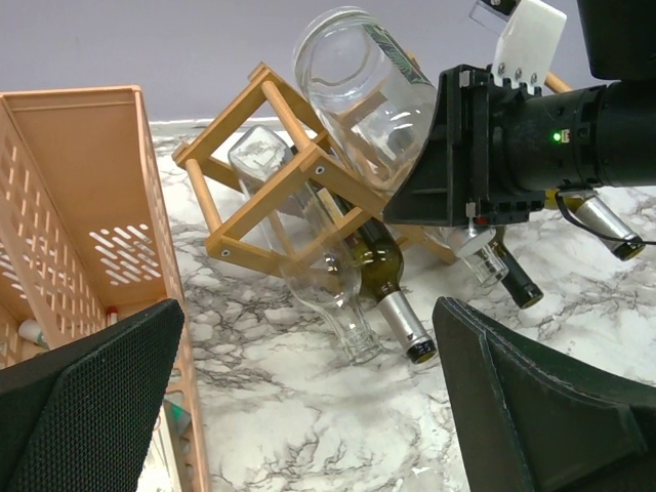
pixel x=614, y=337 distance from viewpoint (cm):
55.8
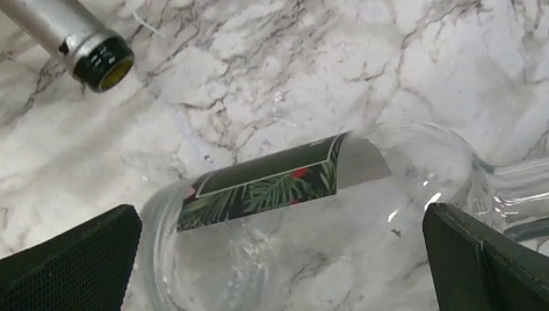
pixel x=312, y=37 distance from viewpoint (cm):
34.2
